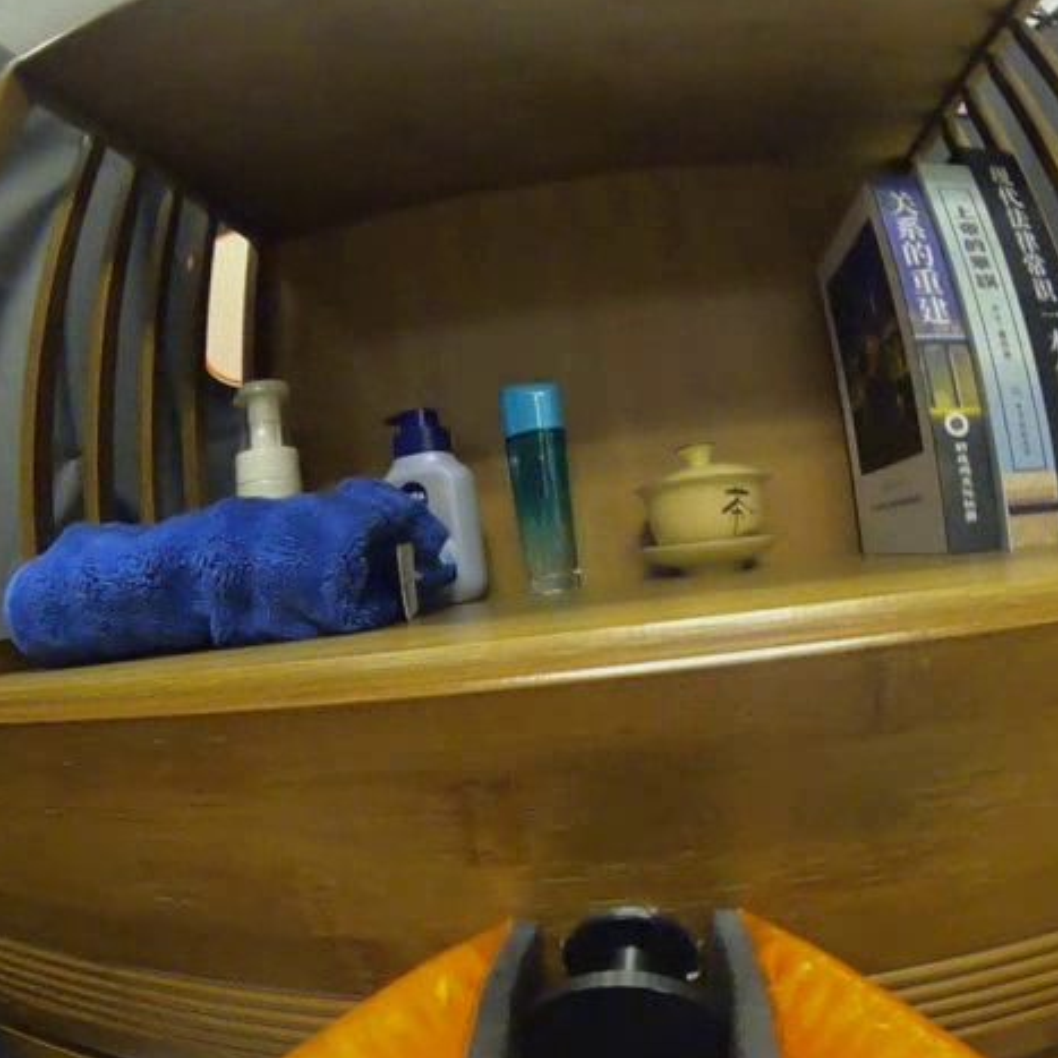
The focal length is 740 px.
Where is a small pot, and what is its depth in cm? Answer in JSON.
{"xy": [712, 497], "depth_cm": 43.9}
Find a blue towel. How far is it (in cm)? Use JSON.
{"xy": [259, 569], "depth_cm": 24.5}
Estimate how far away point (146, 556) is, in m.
0.240
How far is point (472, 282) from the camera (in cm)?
51.1
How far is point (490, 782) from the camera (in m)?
0.154
